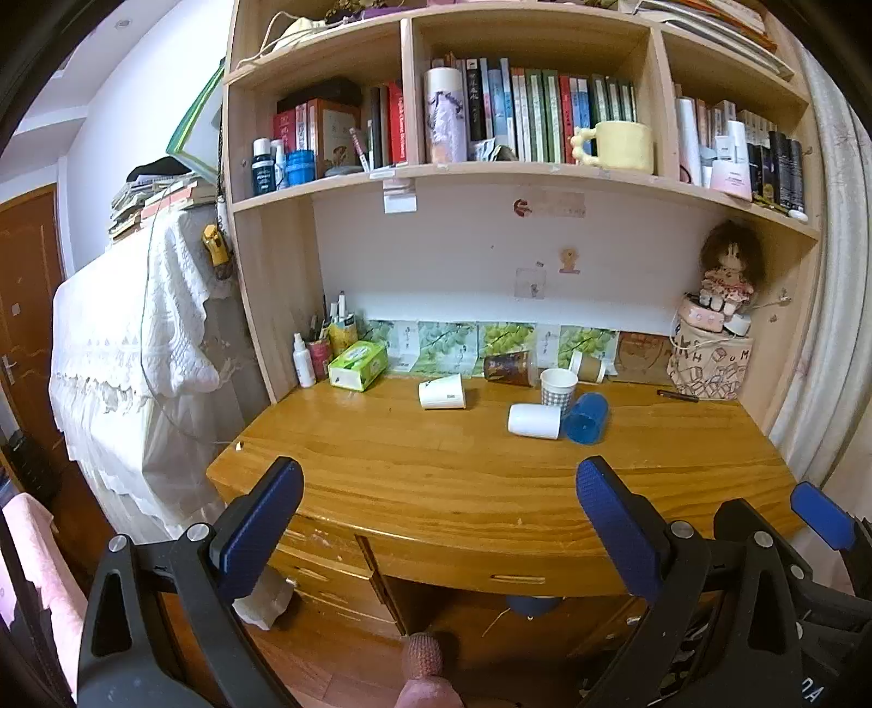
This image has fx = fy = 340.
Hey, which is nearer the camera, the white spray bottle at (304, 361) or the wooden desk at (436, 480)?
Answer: wooden desk
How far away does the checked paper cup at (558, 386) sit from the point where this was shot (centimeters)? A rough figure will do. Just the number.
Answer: 55
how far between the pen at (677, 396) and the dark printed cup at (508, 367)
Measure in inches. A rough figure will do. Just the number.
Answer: 16
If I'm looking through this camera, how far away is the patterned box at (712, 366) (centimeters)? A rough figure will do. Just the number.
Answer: 55
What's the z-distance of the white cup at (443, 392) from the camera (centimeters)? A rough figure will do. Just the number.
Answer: 62
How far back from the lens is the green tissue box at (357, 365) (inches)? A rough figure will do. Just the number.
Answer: 28
